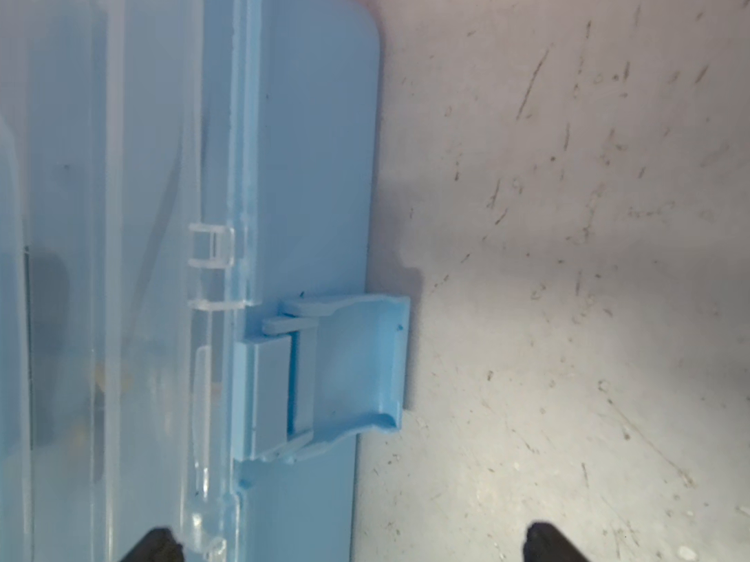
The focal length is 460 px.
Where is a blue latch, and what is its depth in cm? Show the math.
Position in the image: (319, 375)
Endpoints: (320, 298), (320, 451)
Span in the image = 451 - 298 = 153 px
True span ≈ 4.8 cm
Depth = focal length * true span / span in the image = 460 * 4.8 / 153 = 14.4 cm
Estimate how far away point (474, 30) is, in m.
0.158
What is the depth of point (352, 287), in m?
0.180
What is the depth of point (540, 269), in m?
0.149
